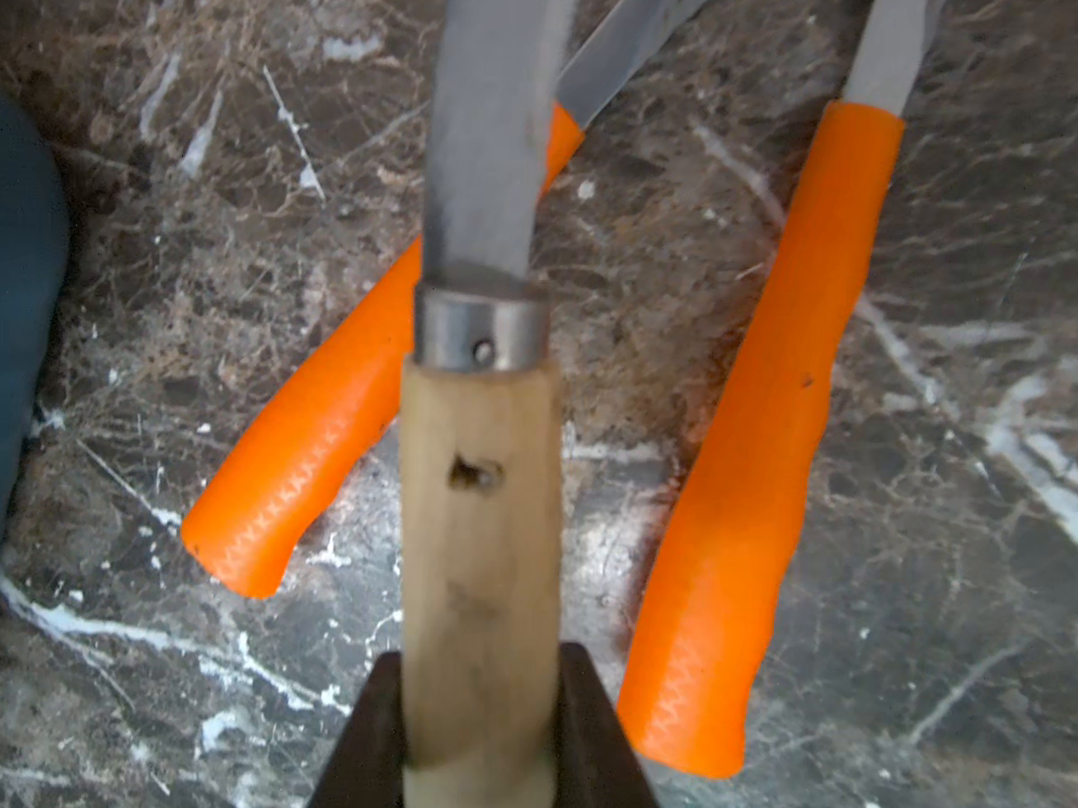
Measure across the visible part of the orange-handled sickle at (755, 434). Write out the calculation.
True size ≈ 14.2 cm
Opposite edges: (671, 765), (840, 102)
Size in the image = sqrt((840 - 671)^2 + (765 - 102)^2) = 684 px
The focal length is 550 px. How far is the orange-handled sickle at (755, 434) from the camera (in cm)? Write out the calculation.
Distance from the camera = focal length * true size / size in the image = 550 * 14.2 / 684 = 11.4 cm
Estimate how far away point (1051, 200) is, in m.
0.12
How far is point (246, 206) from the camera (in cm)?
15.3
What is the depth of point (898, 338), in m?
0.12
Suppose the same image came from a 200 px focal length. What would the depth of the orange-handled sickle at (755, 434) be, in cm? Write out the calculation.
Distance from the camera = focal length * true size / size in the image = 200 * 14.2 / 684 = 4.2 cm
